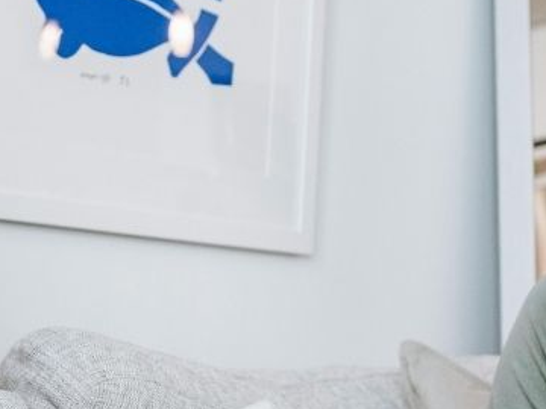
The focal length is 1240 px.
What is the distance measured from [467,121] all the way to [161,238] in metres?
0.90

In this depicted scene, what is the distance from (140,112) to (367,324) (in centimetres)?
70

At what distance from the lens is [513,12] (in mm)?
2679

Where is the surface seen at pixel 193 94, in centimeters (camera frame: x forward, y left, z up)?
(219, 14, 19)

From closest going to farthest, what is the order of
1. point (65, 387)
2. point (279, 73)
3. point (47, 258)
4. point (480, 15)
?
point (65, 387), point (47, 258), point (279, 73), point (480, 15)

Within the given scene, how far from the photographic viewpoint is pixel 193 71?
2186 millimetres

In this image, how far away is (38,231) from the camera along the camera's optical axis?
197 cm

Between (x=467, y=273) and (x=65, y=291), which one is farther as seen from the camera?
(x=467, y=273)

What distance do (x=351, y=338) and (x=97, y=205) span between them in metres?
0.68

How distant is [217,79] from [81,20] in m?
0.31

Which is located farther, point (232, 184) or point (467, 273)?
point (467, 273)

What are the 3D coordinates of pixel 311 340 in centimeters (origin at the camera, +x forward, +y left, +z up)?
(239, -7, -26)

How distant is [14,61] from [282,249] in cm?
64

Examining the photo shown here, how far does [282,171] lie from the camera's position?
2.33 meters

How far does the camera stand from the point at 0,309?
1908 mm

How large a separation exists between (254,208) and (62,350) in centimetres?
76

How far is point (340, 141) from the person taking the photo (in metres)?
2.49

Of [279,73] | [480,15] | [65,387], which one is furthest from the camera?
[480,15]

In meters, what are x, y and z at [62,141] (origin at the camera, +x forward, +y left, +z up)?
(1.99, 0.34, 0.10)

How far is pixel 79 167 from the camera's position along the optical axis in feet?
6.60

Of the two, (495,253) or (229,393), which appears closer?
(229,393)

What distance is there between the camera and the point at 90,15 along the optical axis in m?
2.04

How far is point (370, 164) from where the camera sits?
2.54 m
